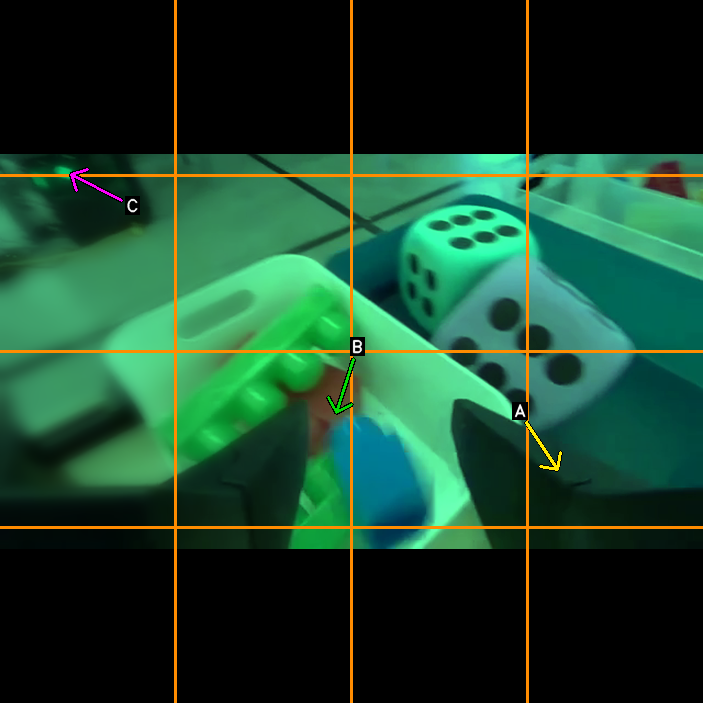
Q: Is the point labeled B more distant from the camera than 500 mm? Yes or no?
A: No
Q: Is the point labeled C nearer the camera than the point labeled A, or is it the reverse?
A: The point labeled A
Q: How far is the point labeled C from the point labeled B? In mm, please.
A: Approximately 2638 mm
